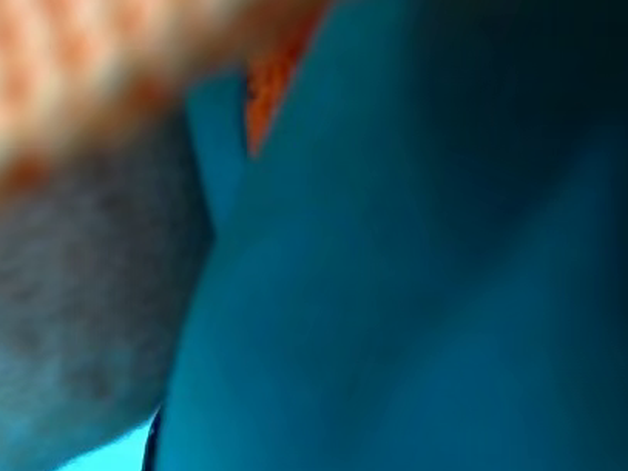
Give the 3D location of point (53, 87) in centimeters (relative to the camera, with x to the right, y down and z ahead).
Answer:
(-2.5, -1.4, 5.6)

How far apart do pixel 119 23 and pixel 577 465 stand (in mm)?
58

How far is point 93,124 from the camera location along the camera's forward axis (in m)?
0.059

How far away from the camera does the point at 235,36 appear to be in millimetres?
59

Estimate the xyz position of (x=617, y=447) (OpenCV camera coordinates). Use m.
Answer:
(0.026, 0.018, 0.056)

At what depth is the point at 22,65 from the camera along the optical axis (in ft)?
0.186

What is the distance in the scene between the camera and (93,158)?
5.7 centimetres

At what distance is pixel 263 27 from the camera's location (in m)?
0.060

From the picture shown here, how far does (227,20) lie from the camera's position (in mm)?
58

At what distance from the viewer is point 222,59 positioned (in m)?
0.061

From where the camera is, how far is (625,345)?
55 mm

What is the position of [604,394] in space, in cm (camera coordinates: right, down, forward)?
(2.5, 1.4, 5.6)

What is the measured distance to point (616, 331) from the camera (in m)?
0.055
